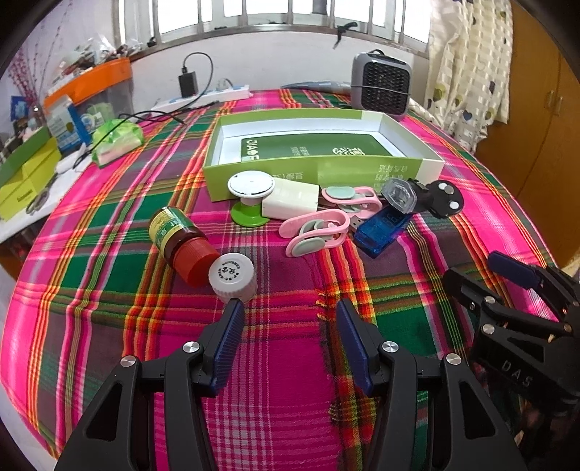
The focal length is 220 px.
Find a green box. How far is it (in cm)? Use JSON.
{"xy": [319, 146], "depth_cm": 25.2}
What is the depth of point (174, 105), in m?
0.41
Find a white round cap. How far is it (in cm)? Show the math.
Pixel: (232, 274)
Edges: (208, 278), (256, 277)
Apparent size = sqrt((256 - 208)**2 + (278 - 277)**2) = 48 px
True size ~ 2.7 cm
Distance = focal length * true size / apparent size = 220 * 2.7 / 48 = 12.4 cm
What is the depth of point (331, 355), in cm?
10.9
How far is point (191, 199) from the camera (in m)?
0.19
